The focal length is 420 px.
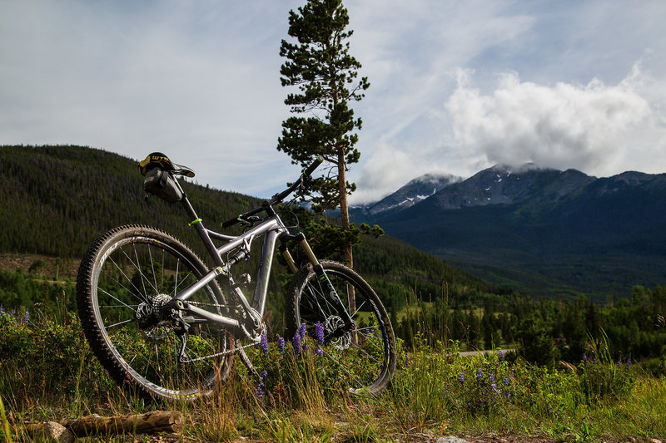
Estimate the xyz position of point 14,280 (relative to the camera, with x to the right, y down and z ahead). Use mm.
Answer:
(-57893, 10746, 75812)

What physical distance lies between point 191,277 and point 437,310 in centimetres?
263

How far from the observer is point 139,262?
3.04m

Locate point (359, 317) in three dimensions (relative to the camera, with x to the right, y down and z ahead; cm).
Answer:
(31, 114, 493)

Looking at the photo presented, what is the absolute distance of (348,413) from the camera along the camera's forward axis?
2885mm

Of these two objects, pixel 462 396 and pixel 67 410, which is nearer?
pixel 67 410

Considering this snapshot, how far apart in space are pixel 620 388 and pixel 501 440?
15.1 ft

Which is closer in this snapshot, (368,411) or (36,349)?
(368,411)

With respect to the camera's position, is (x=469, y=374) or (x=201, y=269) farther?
(x=469, y=374)

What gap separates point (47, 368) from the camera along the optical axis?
3961 mm

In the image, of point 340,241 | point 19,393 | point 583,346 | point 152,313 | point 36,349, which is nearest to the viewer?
point 152,313

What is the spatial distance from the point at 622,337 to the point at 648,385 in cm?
6978

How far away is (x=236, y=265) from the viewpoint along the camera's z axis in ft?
11.9

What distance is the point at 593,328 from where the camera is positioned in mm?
67062

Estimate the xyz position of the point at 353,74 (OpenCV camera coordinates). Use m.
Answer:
(1.21, -8.76, 24.80)

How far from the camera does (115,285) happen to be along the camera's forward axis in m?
3.38

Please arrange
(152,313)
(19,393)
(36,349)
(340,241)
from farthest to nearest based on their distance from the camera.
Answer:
(340,241), (36,349), (19,393), (152,313)

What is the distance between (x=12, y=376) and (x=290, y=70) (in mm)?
22912

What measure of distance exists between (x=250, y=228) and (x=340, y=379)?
162 cm

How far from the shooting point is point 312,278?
4250 millimetres

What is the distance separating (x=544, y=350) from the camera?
4416 centimetres

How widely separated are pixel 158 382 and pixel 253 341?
79 centimetres

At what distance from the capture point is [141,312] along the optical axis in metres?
2.79
